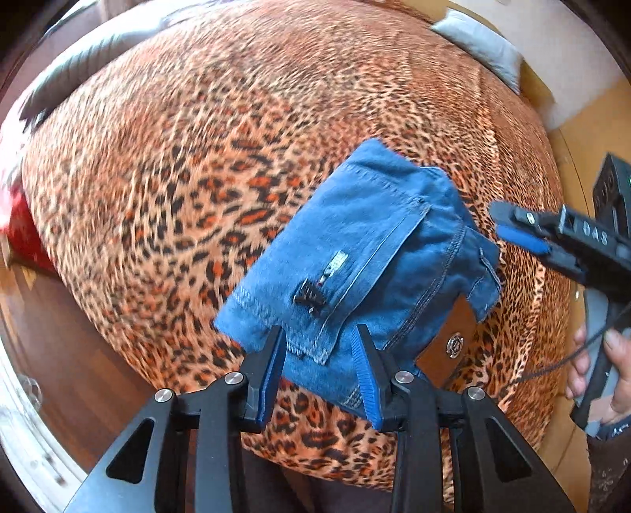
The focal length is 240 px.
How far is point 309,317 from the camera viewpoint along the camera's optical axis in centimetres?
18.8

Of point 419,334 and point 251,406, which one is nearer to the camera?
point 251,406

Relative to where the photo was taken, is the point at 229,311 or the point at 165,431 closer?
the point at 165,431

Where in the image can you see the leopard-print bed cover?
(197, 158)

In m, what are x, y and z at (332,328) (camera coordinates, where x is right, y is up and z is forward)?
(0.013, -0.047, 0.188)

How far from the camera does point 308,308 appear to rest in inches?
7.42

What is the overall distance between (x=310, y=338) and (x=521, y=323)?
35.7 cm

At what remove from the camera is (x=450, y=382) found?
24.2 centimetres

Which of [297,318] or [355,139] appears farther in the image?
[355,139]

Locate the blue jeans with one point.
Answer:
[363, 253]

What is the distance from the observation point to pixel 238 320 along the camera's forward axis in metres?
0.188

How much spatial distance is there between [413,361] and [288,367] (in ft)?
0.353

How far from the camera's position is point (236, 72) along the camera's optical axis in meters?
0.304

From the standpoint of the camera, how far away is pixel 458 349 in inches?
8.32

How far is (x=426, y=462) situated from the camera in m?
0.043

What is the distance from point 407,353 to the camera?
7.42 inches

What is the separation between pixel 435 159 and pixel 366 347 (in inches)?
14.39

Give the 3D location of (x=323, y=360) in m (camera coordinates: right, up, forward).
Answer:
(0.006, -0.074, 0.186)

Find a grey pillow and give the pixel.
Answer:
(477, 43)
